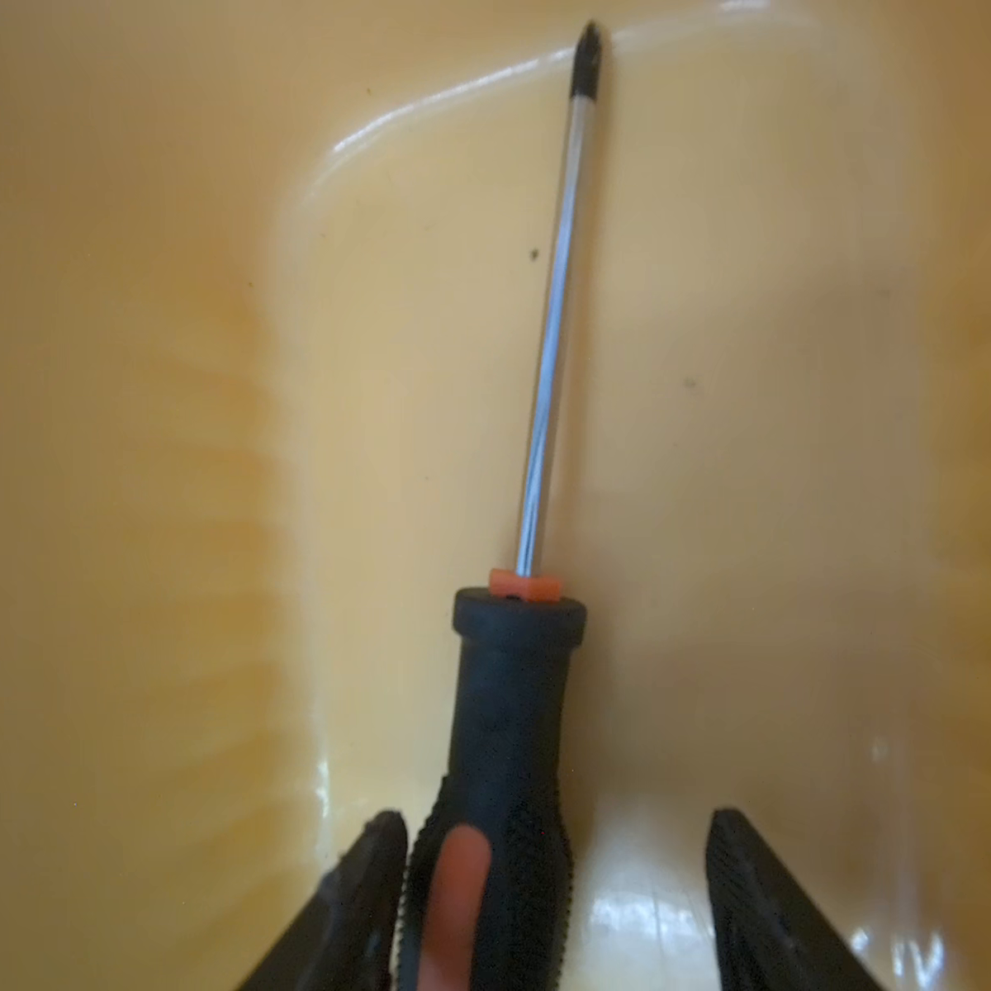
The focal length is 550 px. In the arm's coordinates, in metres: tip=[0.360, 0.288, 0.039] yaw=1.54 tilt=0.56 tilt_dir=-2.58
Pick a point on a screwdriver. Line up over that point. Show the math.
Screwdriver: at (519, 628)
Spot straight below the gripper: (554, 831)
Gap right in the image: about -0.007 m
Gap up in the image: about 0.033 m
Image right, in the arm's axes = (cos(yaw), sin(yaw)) = (cos(1.54), sin(1.54)) = (0.031, 1.000)
Image up, in the arm's axes = (-sin(yaw), cos(yaw)) = (-1.000, 0.031)
Move = gap right * image right + gap up * image up = -0.007 * (0.031, 1.000) + 0.033 * (-1.000, 0.031) = (-0.033, -0.006) m
Goal = tip + move = (0.360, 0.288) + (-0.033, -0.006) = (0.327, 0.282) m
Distance to move = sqrt((-0.033)^2 + (-0.006)^2) = 0.034 m
Already lined up (within 0.02 m)? 0.034 >= 0.02, so no
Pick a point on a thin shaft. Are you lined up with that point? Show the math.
Thin shaft: at (585, 59)
Spot straight below the gripper: (554, 831)
Gap right in the image: about 0.002 m
Gap up in the image: about 0.133 m
Image right, in the arm's axes = (cos(yaw), sin(yaw)) = (cos(1.54), sin(1.54)) = (0.031, 1.000)
Image up, in the arm's axes = (-sin(yaw), cos(yaw)) = (-1.000, 0.031)
Move = gap right * image right + gap up * image up = 0.002 * (0.031, 1.000) + 0.133 * (-1.000, 0.031) = (-0.133, 0.006) m
Goal = tip + move = (0.360, 0.288) + (-0.133, 0.006) = (0.227, 0.294) m
Distance to move = sqrt((-0.133)^2 + 0.006^2) = 0.133 m
Lined up (within 0.02 m)? 0.133 >= 0.02, so no
